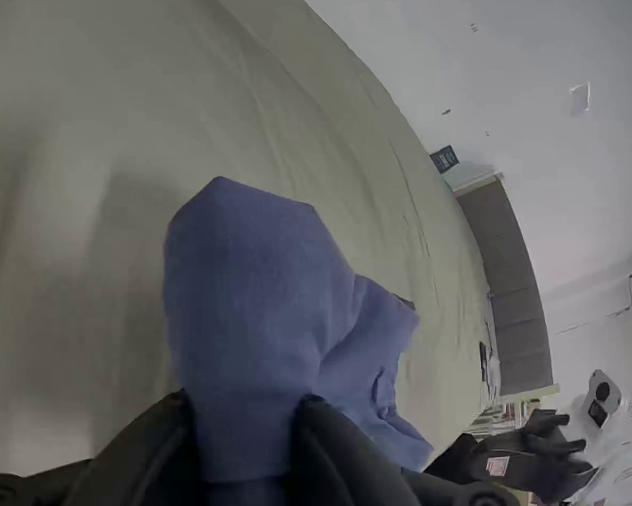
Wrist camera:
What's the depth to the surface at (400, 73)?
107.5 cm
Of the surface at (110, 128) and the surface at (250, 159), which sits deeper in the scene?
the surface at (250, 159)
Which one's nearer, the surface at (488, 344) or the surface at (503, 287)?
the surface at (488, 344)
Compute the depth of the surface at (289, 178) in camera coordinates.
24.5 cm
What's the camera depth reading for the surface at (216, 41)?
22.9 cm
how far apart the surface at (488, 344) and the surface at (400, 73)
118.7 cm
